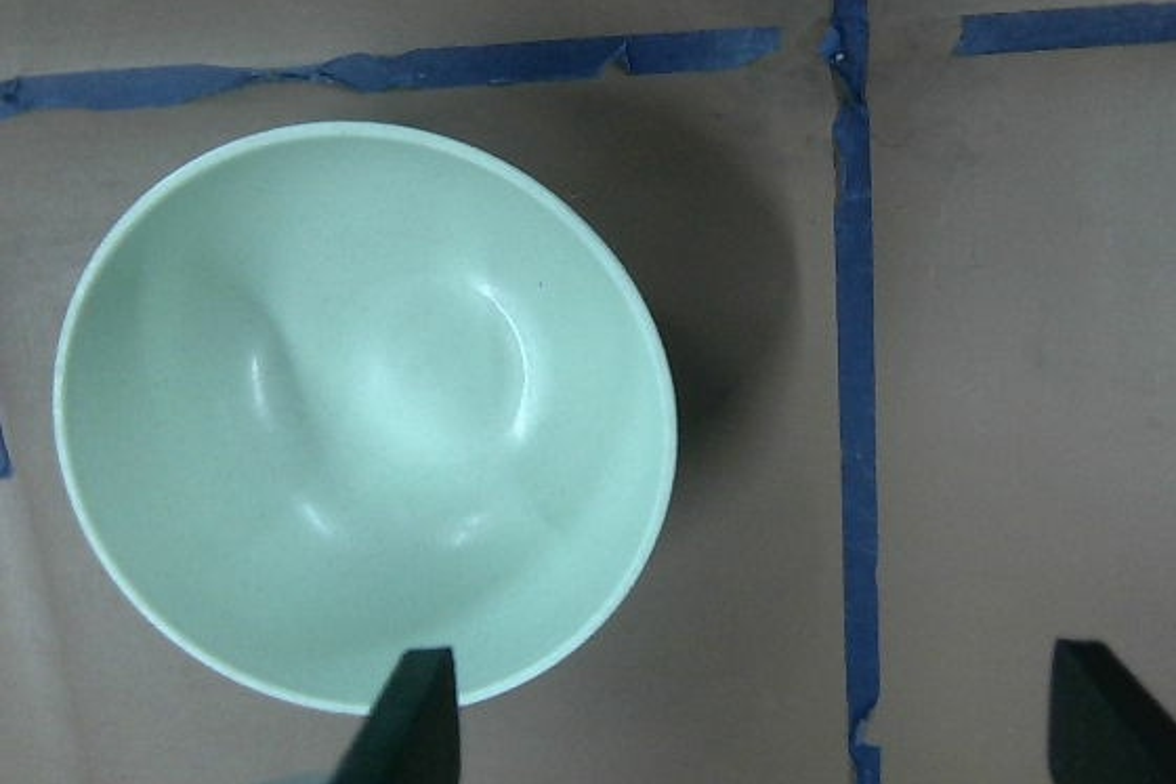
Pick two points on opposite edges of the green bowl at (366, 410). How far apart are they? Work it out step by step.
True span ~ 13.5 cm
Edges: (56, 443), (671, 386)
Span in the image = sqrt((671 - 56)**2 + (443 - 386)**2) = 618 px
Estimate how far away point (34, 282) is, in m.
0.261
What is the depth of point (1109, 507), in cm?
27.7
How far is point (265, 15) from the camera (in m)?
0.245
